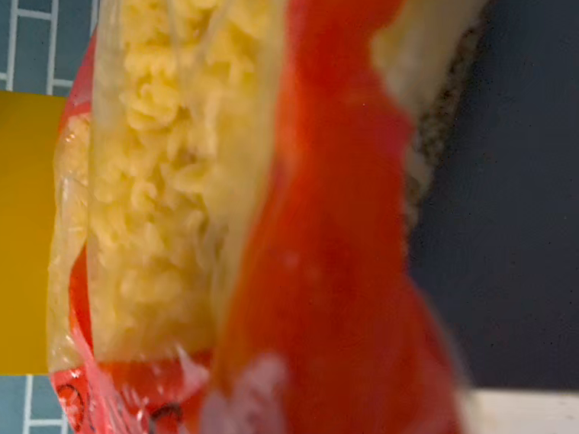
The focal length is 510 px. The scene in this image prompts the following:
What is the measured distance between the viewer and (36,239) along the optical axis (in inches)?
13.68

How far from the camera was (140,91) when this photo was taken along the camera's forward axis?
0.346ft

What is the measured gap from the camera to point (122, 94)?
0.355 feet

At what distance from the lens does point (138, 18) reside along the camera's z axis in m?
0.103

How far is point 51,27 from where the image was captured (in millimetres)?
483

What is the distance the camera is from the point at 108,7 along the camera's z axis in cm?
11.1

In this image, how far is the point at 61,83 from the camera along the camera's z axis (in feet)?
1.617
